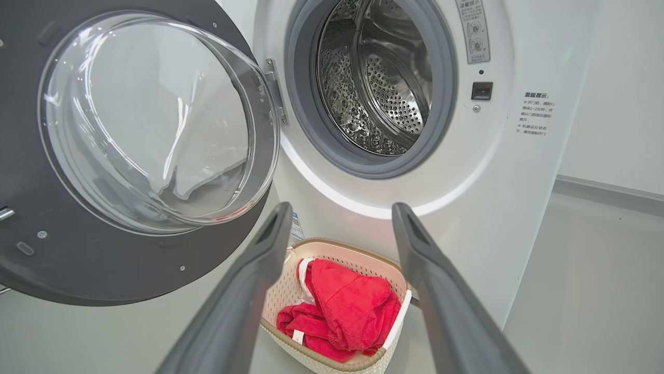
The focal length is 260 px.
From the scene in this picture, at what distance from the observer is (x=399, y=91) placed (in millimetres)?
714

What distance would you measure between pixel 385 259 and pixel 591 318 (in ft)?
1.417

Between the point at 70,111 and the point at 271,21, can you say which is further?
the point at 271,21

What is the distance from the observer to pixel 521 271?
36.9 centimetres

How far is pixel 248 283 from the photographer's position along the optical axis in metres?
0.076

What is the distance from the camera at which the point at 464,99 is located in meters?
0.324

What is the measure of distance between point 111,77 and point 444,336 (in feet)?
1.191

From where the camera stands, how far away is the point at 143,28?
27.2 cm

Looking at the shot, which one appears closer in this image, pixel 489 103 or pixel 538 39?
pixel 538 39

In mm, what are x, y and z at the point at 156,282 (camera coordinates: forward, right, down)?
(335, -234, 101)

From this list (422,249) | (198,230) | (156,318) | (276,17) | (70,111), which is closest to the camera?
(422,249)

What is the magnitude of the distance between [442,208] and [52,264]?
1.570ft

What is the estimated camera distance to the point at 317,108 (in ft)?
1.819

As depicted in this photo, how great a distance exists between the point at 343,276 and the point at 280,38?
0.475 m

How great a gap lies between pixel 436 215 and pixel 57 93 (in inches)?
19.09

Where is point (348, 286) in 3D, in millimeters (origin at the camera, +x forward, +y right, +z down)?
(507, 33, 160)

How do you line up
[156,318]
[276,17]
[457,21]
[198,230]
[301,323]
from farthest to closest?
[156,318] → [301,323] → [276,17] → [198,230] → [457,21]

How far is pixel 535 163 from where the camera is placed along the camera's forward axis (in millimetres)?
290

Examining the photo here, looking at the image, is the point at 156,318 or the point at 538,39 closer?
the point at 538,39

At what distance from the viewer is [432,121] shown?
359mm

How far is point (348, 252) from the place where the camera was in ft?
1.869

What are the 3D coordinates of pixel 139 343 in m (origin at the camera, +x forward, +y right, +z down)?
(0.592, -0.463, 0.330)

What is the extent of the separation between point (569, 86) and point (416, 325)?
482mm
